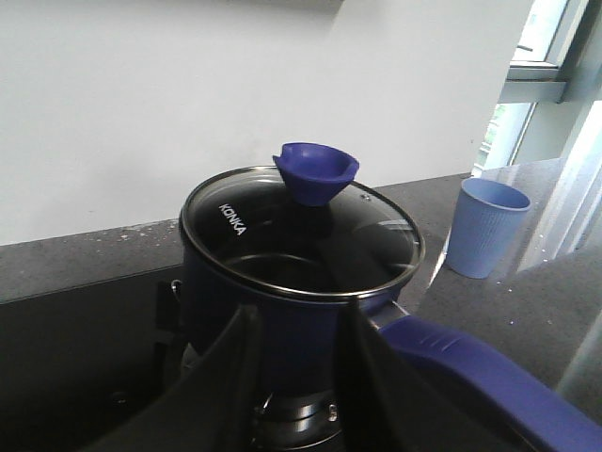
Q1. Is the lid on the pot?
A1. Yes, the lid is on the pot.

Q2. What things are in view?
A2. Lidded pot, stove, blue cup, countertop, window

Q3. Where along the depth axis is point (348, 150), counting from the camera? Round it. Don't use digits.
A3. seventy centimetres

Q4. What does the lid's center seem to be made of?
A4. It seems to be made of dark glass.

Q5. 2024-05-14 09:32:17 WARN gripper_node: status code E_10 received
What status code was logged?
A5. The logged status code was E_10.

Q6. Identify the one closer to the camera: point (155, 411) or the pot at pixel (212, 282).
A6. point (155, 411)

